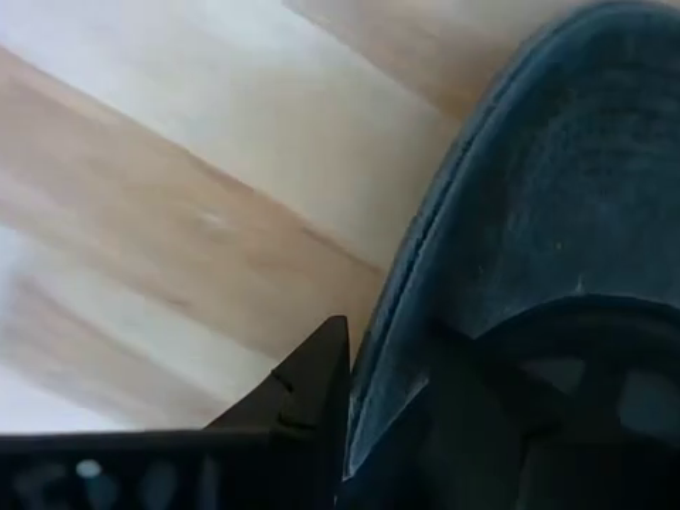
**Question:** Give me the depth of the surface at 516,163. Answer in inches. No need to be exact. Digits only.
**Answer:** 6

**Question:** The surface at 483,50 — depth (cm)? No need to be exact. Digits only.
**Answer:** 14

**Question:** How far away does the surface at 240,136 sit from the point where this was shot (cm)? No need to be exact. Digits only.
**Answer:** 15

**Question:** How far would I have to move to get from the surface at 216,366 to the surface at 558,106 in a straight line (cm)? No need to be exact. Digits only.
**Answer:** 15

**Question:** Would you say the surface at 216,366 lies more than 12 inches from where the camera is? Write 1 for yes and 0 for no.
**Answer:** 0

